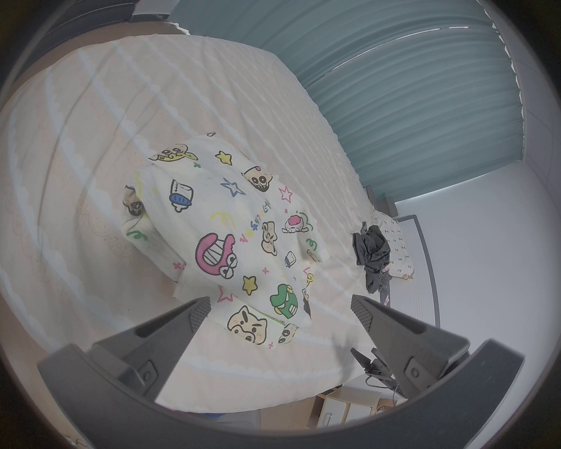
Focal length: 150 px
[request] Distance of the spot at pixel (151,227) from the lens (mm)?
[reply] about 122mm
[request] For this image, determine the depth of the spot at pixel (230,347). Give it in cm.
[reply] about 14.7cm
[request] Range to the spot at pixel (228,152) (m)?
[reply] about 0.181m
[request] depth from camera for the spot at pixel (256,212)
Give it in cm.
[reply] about 17.6cm
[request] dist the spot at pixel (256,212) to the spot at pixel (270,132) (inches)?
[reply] about 10.8in
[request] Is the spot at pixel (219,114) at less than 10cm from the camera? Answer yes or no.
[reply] no
